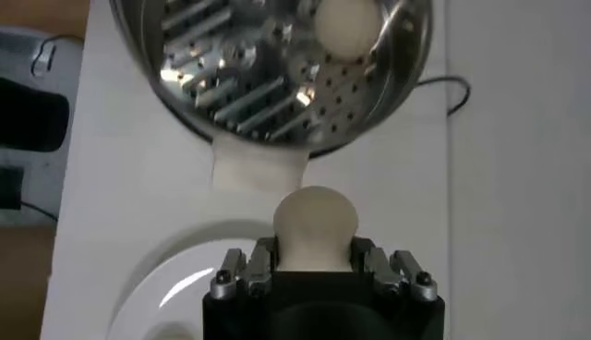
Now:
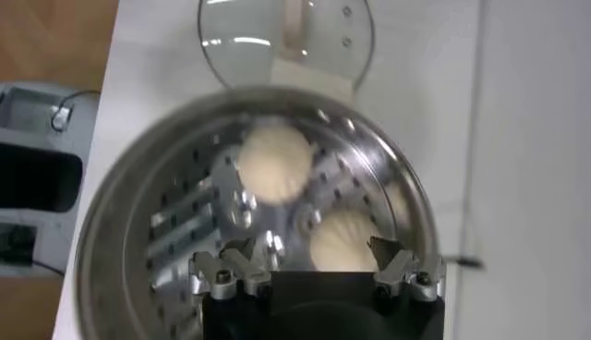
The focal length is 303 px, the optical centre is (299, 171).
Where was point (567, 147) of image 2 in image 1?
[530, 15]
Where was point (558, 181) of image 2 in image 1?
[525, 45]
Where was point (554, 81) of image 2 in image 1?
out of view
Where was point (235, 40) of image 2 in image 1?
out of view
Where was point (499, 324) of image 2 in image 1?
[487, 169]
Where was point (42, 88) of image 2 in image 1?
[20, 32]
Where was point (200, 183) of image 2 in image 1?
out of view
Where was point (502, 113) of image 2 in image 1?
out of view
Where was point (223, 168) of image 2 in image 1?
out of view
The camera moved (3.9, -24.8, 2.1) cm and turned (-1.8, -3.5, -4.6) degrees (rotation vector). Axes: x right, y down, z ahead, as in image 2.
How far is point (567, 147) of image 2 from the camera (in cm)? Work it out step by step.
In image 1: (530, 15)
Lens distortion: small
Without the rotation = (530, 15) rotated by (1.8, 3.5, 4.6) degrees = (578, 15)
Disparity in y = 15 − 147 = -132 px
Pixels from centre = 15 − 171 = -156 px
Depth = (focal length × move down − pixels from centre × move ahead) / disparity = (303 × (-24.8) − (-156) × 2.1) / (-132) = (-7514.4 − (-327.6)) / (-132) = -7186.8 / (-132) = 54.4 cm
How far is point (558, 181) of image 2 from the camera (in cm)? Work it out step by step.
In image 1: (525, 45)
Lens distortion: small
Without the rotation = (525, 45) rotated by (1.8, 3.5, 4.6) degrees = (569, 48)
Disparity in y = 48 − 181 = -133 px
Pixels from centre = 48 − 171 = -123 px
Depth = (focal length × move down − pixels from centre × move ahead) / disparity = (303 × (-24.8) − (-123) × 2.1) / (-133) = (-7514.4 − (-258.3)) / (-133) = -7256.1 / (-133) = 54.6 cm
